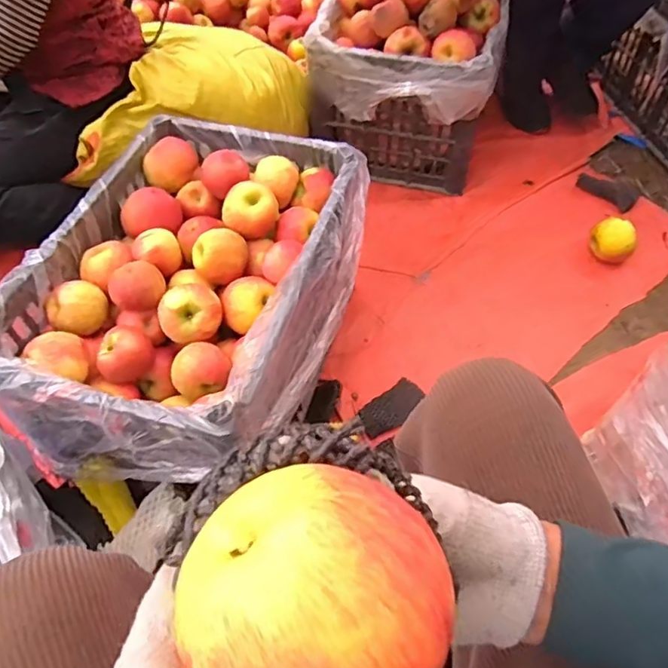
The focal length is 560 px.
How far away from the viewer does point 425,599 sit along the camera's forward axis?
0.150 metres

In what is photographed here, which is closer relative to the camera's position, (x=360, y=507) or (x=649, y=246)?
(x=360, y=507)

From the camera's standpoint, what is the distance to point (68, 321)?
2.324ft

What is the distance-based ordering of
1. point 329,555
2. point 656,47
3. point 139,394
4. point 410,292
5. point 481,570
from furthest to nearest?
point 656,47 > point 410,292 > point 139,394 > point 481,570 > point 329,555

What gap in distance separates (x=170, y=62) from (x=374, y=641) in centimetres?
99.4

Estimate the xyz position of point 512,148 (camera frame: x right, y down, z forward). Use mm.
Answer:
(415, -431, 1283)

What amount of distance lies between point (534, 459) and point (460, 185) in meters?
0.918

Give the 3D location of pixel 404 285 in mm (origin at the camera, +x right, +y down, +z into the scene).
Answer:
(135, -94, 1071)

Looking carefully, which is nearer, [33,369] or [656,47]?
[33,369]

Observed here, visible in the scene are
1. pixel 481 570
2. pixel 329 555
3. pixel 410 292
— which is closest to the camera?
pixel 329 555

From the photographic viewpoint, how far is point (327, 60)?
1018 millimetres

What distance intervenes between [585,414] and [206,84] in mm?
844

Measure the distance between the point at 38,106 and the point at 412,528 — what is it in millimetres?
933

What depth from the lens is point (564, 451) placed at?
38.8 centimetres

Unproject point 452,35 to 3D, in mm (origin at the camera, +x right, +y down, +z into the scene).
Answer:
(215, -543, 991)

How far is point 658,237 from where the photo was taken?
1.139 metres

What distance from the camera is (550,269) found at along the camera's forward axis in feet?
3.549

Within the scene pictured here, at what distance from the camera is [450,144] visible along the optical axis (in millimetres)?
1124

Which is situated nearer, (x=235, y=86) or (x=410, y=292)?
(x=235, y=86)

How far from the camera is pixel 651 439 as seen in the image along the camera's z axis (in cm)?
66.8

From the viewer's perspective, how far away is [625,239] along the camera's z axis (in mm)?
1039

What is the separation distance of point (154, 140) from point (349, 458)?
797 mm

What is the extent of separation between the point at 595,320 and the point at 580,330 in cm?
4.1
